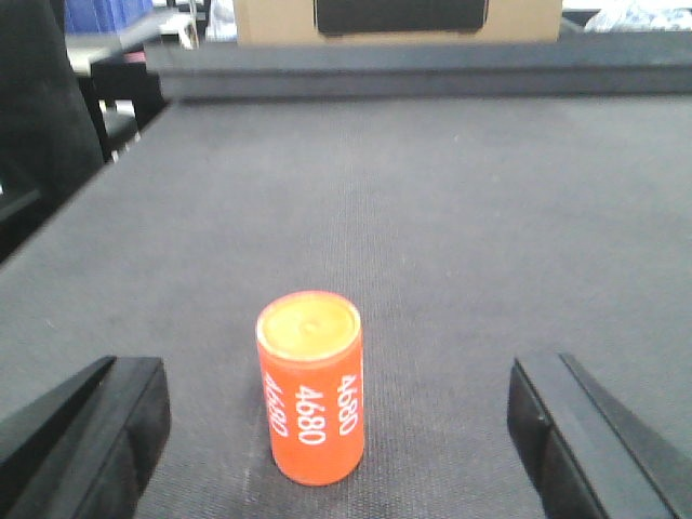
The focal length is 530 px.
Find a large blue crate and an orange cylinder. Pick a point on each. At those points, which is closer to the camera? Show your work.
Large blue crate: at (90, 21), depth ≈ 126.0 cm
Orange cylinder: at (308, 330), depth ≈ 22.2 cm
Compare the depths: 22.2 < 126.0
Answer: orange cylinder
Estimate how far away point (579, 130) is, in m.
0.644
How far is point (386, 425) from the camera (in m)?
0.277
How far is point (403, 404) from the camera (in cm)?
28.9
